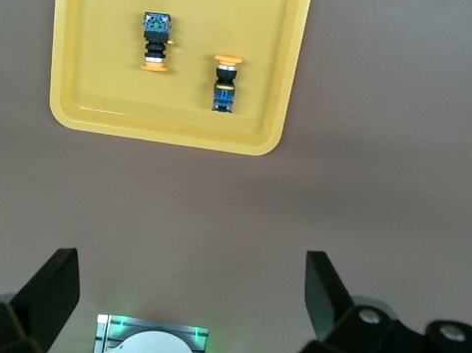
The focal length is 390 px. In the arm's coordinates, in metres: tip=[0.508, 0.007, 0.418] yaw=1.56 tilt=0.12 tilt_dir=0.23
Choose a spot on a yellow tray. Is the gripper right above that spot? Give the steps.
Yellow tray: at (232, 6)
Where the gripper would land: (203, 94)
Error right in the image ≈ 0.043 m
Error up in the image ≈ 0.124 m
Image right, in the arm's axes = (cos(yaw), sin(yaw)) = (cos(1.56), sin(1.56)) = (0.011, 1.000)
Image up, in the arm's axes = (-sin(yaw), cos(yaw)) = (-1.000, 0.011)
Move = error right × image right + error up × image up = 0.043 × (0.011, 1.000) + 0.124 × (-1.000, 0.011) = (-0.124, 0.044) m
Target = tip + move = (0.508, 0.007) + (-0.124, 0.044) = (0.384, 0.051) m
Length of the move = √((-0.124)² + 0.044²) = 0.132 m
Lined up (within 0.02 m)? 0.132 ≥ 0.02, so no
